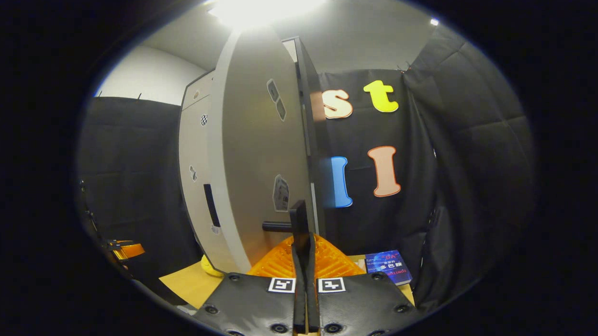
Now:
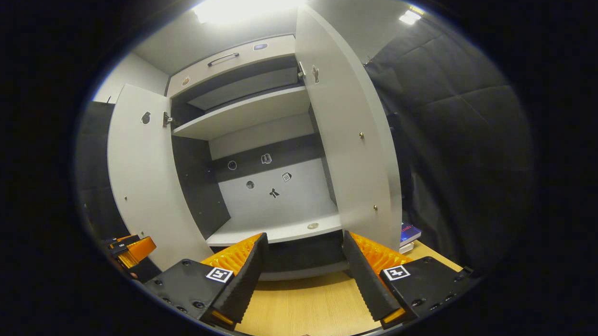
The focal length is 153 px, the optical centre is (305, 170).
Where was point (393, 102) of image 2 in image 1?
[434, 121]
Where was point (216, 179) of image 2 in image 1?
hidden
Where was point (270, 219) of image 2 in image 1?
hidden
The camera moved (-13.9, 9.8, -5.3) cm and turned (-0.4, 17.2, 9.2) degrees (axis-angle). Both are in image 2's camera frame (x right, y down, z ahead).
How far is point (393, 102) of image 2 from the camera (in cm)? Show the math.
Match in image 1: (434, 121)
Lens distortion: too large to triangulate
Depth ≈ 79.8 cm
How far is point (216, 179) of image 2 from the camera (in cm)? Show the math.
Match in image 1: hidden, so can't triangulate
Depth ≈ 59.7 cm
